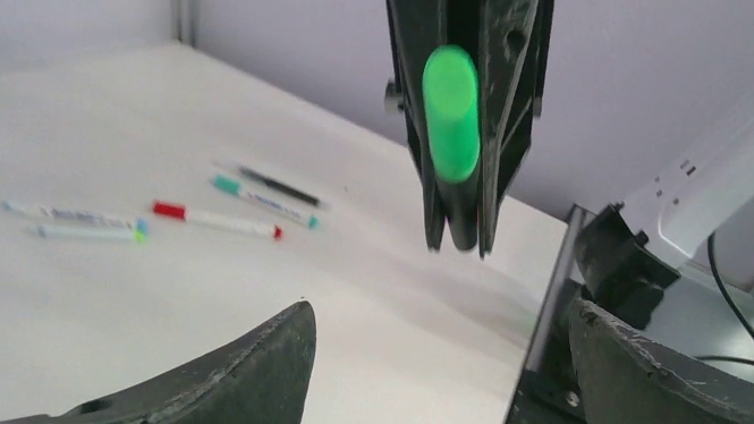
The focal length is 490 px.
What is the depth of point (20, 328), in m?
0.34
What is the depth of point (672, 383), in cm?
8.5
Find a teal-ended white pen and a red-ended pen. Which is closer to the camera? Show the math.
Teal-ended white pen: at (227, 185), depth ~ 53.6 cm
Red-ended pen: at (167, 209), depth ~ 47.6 cm
Compare the depths: 47.6 < 53.6
Closer: red-ended pen
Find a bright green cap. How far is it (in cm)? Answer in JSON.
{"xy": [450, 83], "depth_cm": 13.8}
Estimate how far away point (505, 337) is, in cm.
49.3
